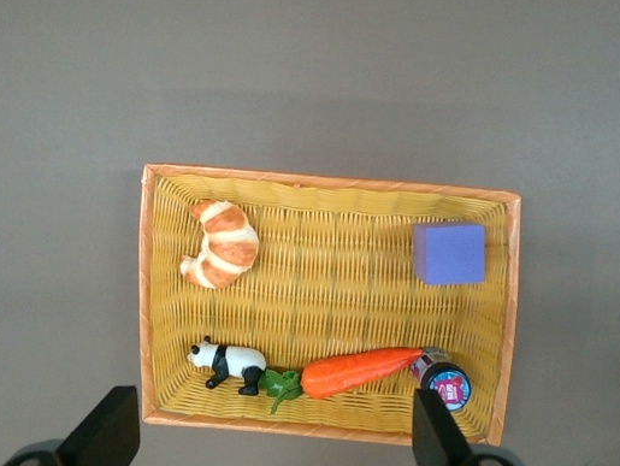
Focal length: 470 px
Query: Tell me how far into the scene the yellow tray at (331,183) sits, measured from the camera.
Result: Roughly 19.0 in.
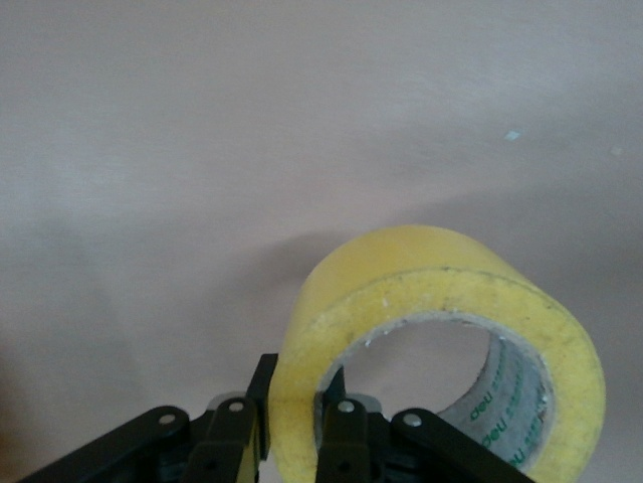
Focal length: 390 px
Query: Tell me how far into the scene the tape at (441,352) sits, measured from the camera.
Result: Roughly 10.6 in.
